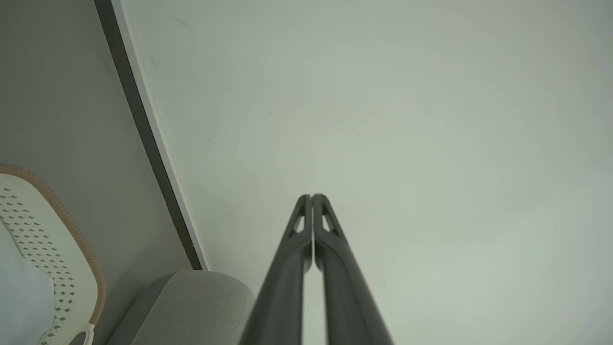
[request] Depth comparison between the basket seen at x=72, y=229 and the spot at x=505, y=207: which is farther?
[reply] spot at x=505, y=207
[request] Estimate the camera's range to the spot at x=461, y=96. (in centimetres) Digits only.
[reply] 58.6
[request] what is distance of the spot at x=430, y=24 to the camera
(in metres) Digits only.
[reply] 0.507
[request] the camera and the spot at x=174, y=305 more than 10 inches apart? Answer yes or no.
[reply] Yes
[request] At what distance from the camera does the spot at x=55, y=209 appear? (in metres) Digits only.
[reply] 0.312
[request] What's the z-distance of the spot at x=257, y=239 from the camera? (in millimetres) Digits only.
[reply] 868
